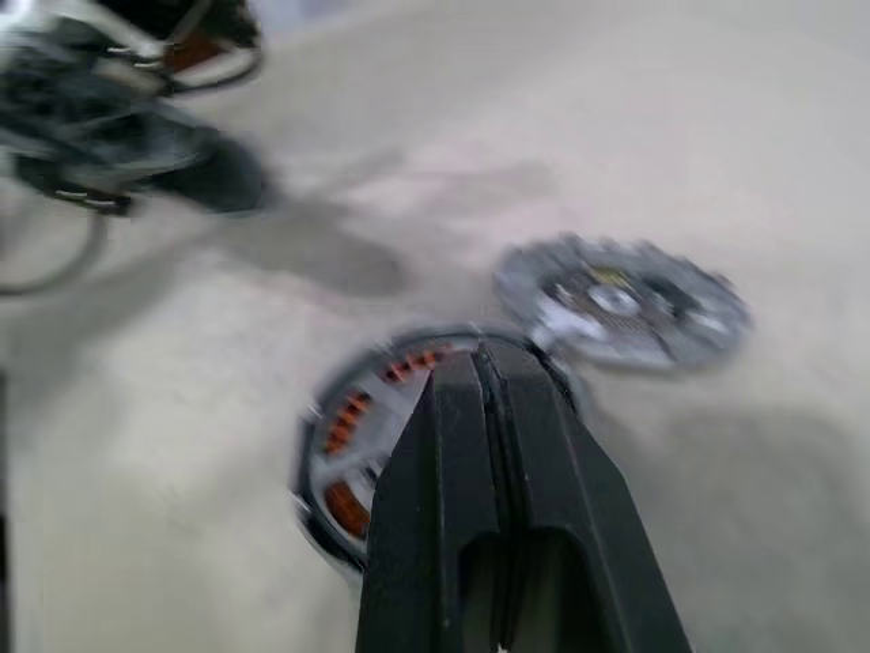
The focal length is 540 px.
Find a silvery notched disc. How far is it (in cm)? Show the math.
Location: (632, 306)
Opposite edges: (496, 289), (749, 317)
Size in pixels = √((749 − 496)² + (317 − 289)²) = 255 px
Physical size ≈ 7.8 cm
Distance from the camera = focal length × physical size / size in pixels = 540 × 7.8 / 255 = 16.5 cm
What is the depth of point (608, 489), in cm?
6.4
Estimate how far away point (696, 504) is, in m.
0.127
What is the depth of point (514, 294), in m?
0.182
